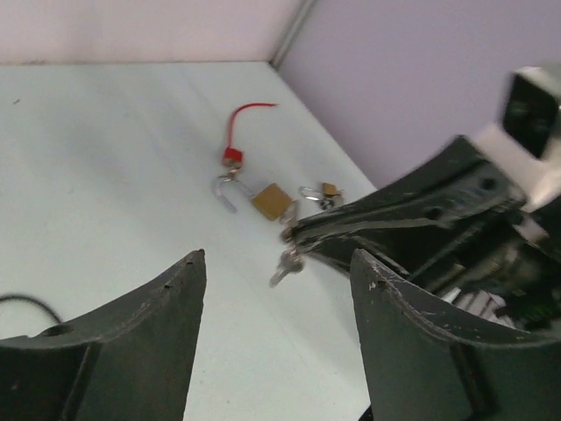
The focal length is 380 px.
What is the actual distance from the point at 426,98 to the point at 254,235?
0.465m

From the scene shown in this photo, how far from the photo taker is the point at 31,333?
0.378 m

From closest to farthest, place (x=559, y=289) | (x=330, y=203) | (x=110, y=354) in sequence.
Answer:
(x=110, y=354) < (x=559, y=289) < (x=330, y=203)

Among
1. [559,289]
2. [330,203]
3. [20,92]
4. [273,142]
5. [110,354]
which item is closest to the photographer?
[110,354]

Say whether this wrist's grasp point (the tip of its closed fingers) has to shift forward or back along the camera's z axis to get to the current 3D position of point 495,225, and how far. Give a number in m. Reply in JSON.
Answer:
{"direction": "forward", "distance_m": 0.063}

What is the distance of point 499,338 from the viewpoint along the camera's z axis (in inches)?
2.42

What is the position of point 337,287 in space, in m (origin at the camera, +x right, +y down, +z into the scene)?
(0.093, 0.125, 0.617)

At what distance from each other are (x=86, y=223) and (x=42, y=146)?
13.2 centimetres

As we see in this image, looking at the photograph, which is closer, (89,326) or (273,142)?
(89,326)

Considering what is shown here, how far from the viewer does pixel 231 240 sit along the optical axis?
22.39 inches

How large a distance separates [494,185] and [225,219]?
0.434 meters

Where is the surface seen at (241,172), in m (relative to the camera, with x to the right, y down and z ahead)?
(-0.069, -0.067, 0.667)

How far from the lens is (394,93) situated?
2.649 ft

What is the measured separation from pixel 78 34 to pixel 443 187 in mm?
631

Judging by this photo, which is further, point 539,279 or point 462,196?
point 539,279

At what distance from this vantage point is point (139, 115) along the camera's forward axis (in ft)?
2.071

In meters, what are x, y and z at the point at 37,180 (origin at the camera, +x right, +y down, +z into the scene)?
(-0.309, -0.039, 0.477)

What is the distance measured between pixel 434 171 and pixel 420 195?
0.019 m

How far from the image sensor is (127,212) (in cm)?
51.2

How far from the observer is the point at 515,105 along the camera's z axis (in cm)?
21.0

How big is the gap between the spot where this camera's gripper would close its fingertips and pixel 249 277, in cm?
40.6

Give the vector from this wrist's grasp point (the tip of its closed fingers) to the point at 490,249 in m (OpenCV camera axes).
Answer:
(0.120, 0.003, 0.063)

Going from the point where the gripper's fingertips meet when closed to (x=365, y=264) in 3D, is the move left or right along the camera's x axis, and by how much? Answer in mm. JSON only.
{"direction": "right", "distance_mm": 29}

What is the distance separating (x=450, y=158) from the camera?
8.78 inches

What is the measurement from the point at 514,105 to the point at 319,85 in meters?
0.760

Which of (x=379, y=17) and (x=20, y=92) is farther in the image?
(x=379, y=17)

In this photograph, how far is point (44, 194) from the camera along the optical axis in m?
0.471
